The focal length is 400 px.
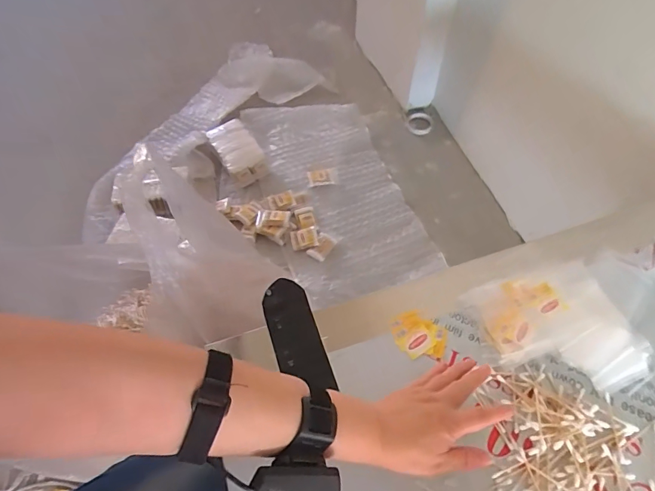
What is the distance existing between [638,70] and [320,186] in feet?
2.58

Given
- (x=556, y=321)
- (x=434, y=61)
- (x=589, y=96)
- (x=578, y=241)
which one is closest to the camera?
(x=556, y=321)

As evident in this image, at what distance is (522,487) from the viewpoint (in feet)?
1.37

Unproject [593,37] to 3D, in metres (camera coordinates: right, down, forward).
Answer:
(0.593, -0.466, 0.915)

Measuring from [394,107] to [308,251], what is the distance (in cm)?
65.4

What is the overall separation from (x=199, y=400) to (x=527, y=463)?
1.150ft

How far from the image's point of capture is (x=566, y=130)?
103.2 centimetres

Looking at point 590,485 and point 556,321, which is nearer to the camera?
point 590,485

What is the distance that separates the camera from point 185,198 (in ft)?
1.98

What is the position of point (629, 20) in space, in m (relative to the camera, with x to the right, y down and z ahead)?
(0.636, -0.475, 0.865)

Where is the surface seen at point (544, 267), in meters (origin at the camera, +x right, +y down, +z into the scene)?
(0.289, 0.030, 0.544)

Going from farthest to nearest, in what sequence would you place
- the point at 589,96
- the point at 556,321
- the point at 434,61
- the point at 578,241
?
the point at 434,61 → the point at 589,96 → the point at 578,241 → the point at 556,321

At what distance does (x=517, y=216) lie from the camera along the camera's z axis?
1.15 metres

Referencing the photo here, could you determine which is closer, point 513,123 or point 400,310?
point 400,310

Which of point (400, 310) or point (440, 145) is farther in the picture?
point (440, 145)

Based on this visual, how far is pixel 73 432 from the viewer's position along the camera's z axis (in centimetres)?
26.0

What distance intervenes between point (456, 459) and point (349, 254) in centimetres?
71.6

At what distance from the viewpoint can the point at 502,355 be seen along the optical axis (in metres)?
0.48

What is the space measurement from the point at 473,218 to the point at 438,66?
1.629 feet

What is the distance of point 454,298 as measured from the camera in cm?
52.8

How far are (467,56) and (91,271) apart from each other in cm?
112.4

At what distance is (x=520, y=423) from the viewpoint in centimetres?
44.7

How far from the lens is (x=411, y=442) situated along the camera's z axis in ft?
1.24
